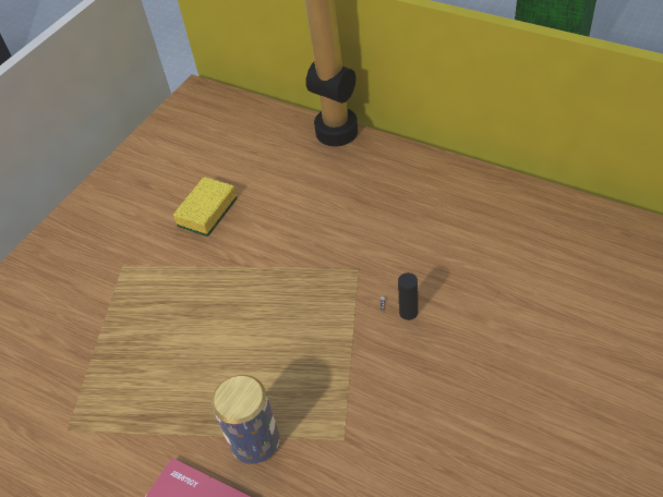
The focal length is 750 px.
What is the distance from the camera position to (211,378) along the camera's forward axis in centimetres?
107.2

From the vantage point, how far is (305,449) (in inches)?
38.99

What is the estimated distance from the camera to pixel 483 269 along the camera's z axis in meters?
1.15

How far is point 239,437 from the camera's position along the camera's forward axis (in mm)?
920

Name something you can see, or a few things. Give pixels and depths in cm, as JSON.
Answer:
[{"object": "sponge", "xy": [205, 206], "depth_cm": 124.6}, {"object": "can", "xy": [245, 419], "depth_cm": 89.2}, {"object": "cylinder", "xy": [408, 295], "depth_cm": 105.7}]

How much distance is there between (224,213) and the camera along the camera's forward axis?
1268 millimetres

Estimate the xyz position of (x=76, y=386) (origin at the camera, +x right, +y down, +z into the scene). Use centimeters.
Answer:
(-36.0, 19.5, 108.6)

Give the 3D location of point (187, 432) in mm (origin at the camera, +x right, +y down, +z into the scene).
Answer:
(-194, 247, 1022)

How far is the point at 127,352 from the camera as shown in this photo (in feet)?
3.65

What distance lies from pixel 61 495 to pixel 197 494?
181mm

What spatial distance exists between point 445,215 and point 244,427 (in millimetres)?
512

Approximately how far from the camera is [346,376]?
1.05 m

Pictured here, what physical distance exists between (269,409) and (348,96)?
0.59 meters

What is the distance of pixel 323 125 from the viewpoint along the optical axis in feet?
4.40

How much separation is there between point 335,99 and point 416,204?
0.22m
